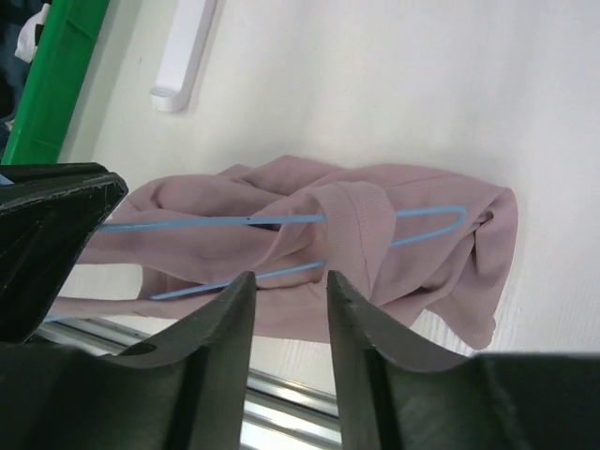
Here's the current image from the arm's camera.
* **the surface at (308, 369) camera depth (inches):** 13.1
* **closest between the surface at (84, 219) and the surface at (512, 100):** surface at (84, 219)
* **nearer the camera, the surface at (46, 326) or the surface at (166, 285):** surface at (166, 285)
* **sensor-to-surface at (131, 269) distance (inches):** 14.8
* **point-to-point distance the surface at (320, 96)–the surface at (308, 369) (inches):** 10.1
* **distance camera to the surface at (320, 96) (inches):** 13.9
